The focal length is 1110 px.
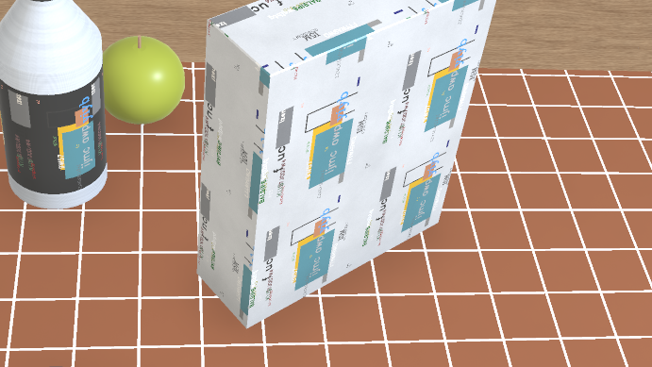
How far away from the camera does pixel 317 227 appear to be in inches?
27.67

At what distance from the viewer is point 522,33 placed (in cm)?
227.6

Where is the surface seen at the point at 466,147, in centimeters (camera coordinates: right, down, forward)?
(11.1, -2.8, 87.5)

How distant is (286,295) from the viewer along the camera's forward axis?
73.1cm

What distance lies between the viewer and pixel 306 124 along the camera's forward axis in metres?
0.624

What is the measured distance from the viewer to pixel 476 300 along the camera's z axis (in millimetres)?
763

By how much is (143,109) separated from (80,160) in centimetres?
7.9

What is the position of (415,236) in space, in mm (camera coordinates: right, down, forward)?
(65, 38, 801)

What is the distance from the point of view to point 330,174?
673 millimetres

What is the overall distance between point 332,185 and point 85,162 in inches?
7.42

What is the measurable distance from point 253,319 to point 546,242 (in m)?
0.231

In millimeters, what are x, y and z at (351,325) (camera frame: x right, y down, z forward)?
(17, 94, 737)

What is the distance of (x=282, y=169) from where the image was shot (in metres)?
0.636

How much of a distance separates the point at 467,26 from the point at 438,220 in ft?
0.605

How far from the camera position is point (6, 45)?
2.291 ft

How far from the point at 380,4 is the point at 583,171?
308 mm

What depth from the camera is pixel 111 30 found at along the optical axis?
2.135 meters

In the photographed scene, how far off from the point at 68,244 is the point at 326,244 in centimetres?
18.0
